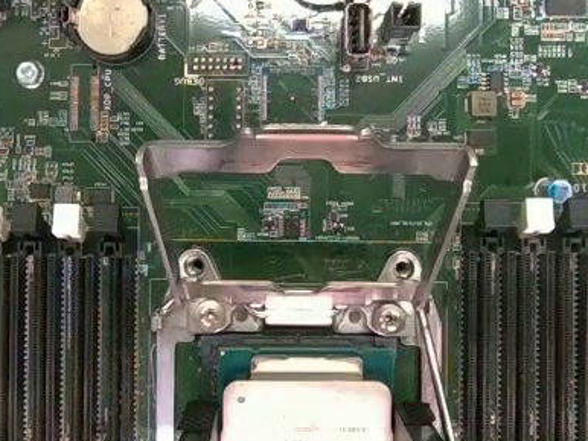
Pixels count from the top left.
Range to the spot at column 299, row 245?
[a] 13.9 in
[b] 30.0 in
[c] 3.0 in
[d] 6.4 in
[d] 6.4 in
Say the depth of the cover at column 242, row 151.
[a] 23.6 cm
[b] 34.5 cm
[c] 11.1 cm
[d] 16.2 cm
[d] 16.2 cm
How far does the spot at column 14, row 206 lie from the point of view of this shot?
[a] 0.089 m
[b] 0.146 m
[b] 0.146 m
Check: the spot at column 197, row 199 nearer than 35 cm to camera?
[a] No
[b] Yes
[b] Yes
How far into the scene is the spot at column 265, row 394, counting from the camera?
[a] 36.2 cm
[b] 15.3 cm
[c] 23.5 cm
[b] 15.3 cm
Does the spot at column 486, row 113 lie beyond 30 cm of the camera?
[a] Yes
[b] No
[b] No
